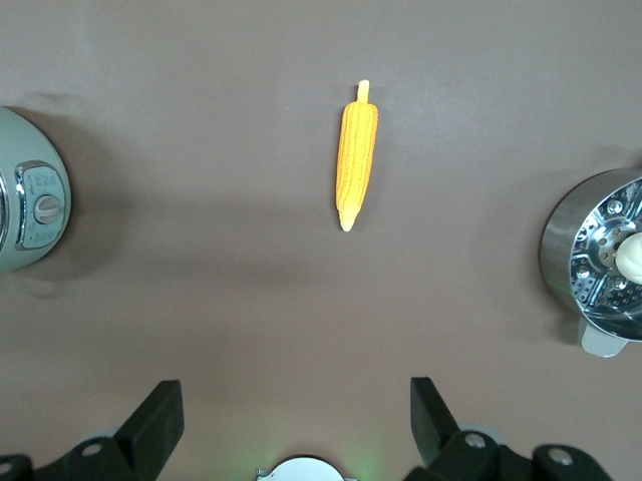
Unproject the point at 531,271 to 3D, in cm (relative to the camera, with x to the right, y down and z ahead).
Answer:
(32.1, 4.5, 59.7)

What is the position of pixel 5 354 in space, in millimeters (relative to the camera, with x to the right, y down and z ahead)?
(-550, 194, 666)

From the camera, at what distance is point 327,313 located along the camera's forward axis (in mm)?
625

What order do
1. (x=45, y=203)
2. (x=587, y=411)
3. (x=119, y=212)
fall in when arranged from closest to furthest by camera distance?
(x=45, y=203), (x=119, y=212), (x=587, y=411)

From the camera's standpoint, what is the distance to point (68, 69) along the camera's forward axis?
1.832ft

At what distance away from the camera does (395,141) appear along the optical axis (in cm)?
56.4

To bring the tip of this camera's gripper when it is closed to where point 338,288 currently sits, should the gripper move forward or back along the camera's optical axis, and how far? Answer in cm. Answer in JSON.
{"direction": "forward", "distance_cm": 45.1}

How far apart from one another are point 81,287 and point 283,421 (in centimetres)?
40.7

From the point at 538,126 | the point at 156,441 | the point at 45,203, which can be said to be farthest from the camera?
the point at 538,126

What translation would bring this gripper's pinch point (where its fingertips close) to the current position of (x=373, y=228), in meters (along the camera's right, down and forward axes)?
(0.087, -0.080, 0.429)

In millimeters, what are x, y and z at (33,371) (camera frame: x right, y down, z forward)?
(-506, 226, 671)

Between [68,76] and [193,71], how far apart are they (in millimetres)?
185

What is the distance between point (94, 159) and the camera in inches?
23.04

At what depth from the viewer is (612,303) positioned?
595 millimetres

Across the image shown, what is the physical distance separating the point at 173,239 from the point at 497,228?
1.638 feet

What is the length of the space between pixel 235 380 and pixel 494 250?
473mm

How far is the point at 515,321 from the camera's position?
0.616 metres

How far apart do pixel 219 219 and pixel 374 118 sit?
27.6cm

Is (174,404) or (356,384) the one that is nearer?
(174,404)

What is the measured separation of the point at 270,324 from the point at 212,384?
15.5 cm

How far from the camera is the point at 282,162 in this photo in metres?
0.577

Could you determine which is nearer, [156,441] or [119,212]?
[156,441]

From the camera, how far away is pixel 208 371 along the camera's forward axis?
657 mm

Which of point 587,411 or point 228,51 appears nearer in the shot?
point 228,51

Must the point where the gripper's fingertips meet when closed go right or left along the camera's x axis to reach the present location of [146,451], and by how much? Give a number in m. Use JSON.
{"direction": "left", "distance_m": 0.044}

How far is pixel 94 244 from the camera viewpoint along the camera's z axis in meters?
0.614

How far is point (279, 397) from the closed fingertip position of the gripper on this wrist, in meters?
0.544
